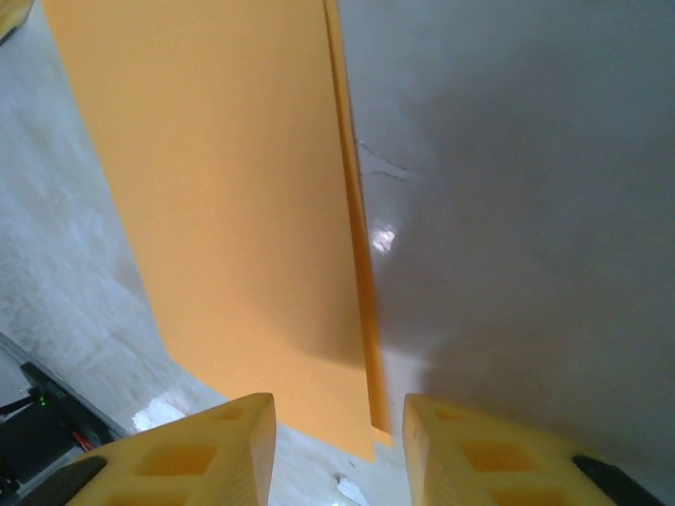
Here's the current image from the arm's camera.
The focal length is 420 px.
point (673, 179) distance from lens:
5.0 cm.
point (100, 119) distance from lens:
12.4 cm.
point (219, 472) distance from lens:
6.0 cm.
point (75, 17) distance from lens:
10.7 cm.
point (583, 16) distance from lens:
4.8 cm.
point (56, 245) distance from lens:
21.0 cm.
